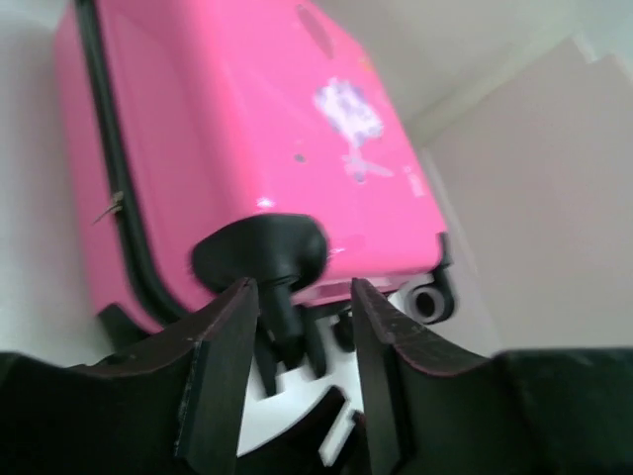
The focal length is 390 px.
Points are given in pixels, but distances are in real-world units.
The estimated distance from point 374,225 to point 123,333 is 23 cm.
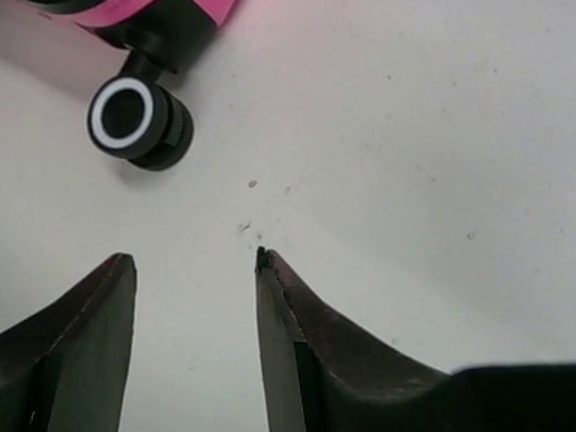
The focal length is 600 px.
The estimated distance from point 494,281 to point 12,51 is 44 cm.
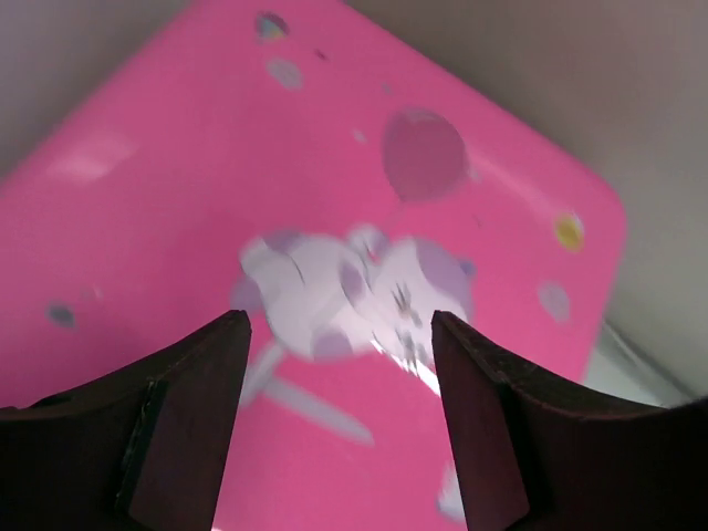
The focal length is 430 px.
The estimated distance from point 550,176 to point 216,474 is 33 cm.
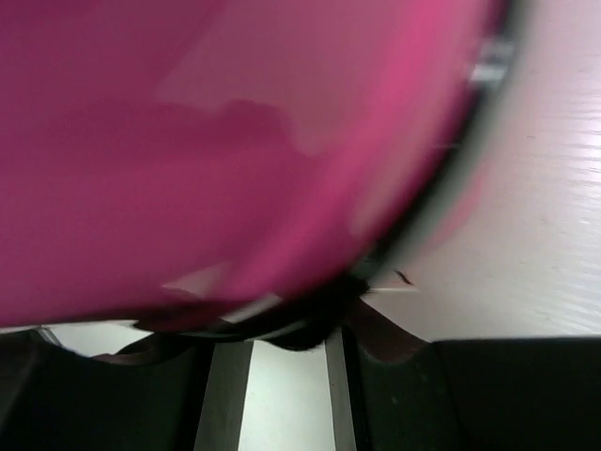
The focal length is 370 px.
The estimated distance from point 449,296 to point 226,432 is 12 cm.
